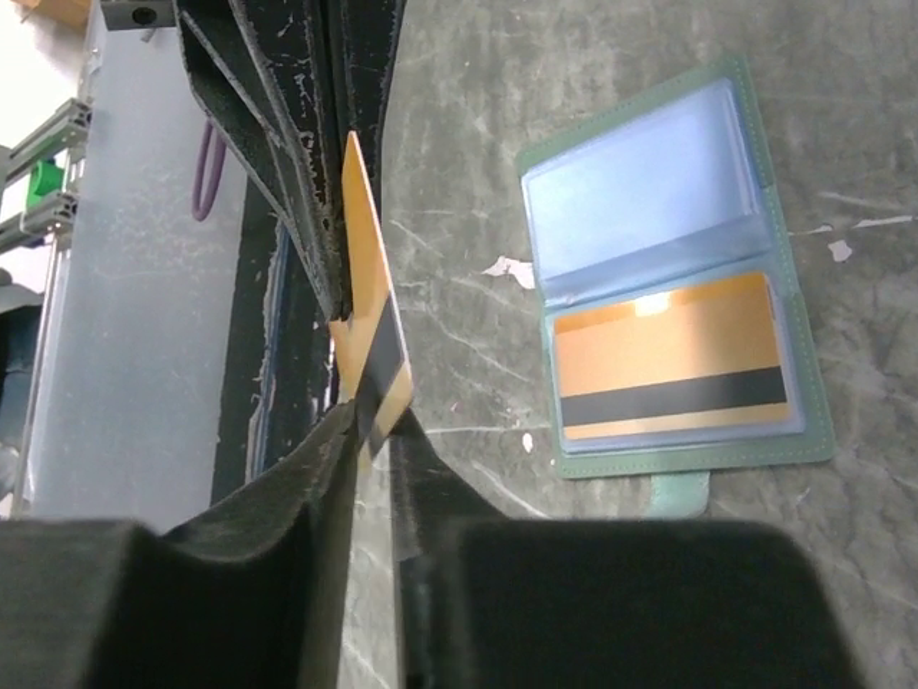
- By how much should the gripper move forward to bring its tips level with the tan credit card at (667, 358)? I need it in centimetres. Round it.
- I'd say 7 cm.
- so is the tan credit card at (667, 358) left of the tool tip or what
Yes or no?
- No.
